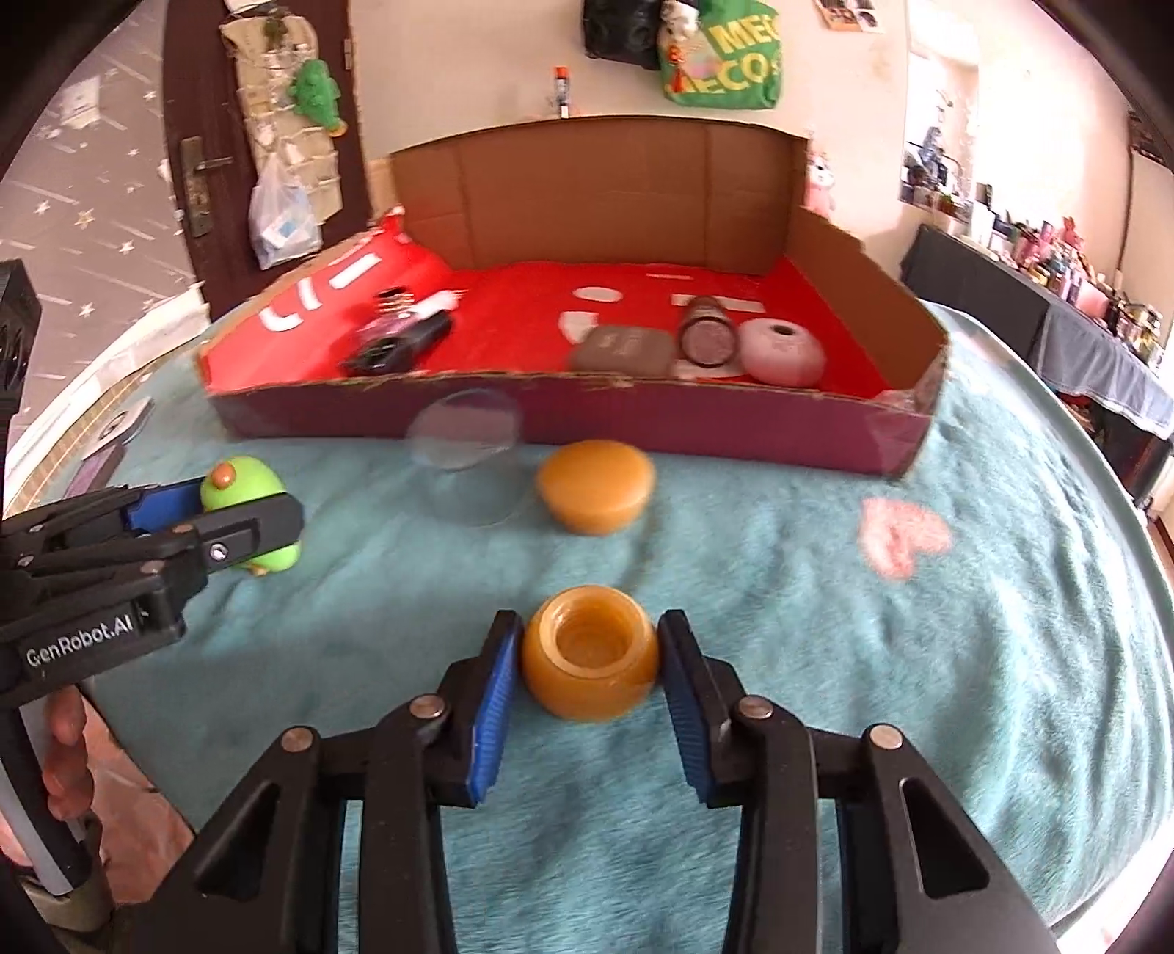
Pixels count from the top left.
Laying a cloth over one half of the frame, left or right, which half leaves the pink heart covered?
Answer:
Right
If the camera image were flipped horizontally, on which side of the amber lid would the pink heart appear, right or left?
Answer:
Left
